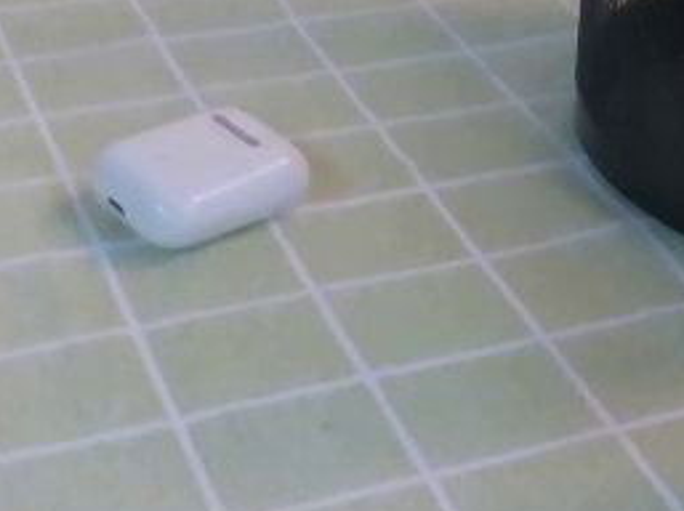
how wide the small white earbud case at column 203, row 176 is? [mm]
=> 53
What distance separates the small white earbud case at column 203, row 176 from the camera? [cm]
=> 43.6
